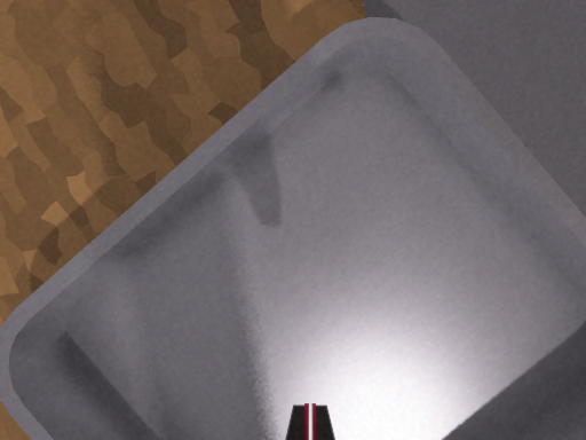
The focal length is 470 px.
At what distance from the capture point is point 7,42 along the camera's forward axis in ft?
0.832

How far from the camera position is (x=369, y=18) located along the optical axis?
19.6 centimetres

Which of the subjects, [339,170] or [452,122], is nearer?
[452,122]

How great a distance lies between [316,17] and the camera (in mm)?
247

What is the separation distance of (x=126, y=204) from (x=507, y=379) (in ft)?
0.735

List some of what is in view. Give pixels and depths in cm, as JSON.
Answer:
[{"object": "bin", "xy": [324, 273], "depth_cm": 24.9}]

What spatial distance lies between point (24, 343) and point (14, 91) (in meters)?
0.135

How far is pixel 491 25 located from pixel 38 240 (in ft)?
0.877

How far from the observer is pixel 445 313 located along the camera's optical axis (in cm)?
24.8

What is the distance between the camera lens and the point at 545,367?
247 mm

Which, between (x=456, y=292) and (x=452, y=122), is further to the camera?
(x=456, y=292)

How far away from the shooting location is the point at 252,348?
253mm

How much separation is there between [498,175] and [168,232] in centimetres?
16.8

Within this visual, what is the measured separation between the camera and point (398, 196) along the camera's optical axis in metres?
0.246

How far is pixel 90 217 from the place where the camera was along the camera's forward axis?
256 millimetres

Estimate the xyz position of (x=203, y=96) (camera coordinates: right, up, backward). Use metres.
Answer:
(-0.048, 0.066, -0.251)

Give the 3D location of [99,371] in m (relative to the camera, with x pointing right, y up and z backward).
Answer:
(-0.106, -0.083, -0.257)
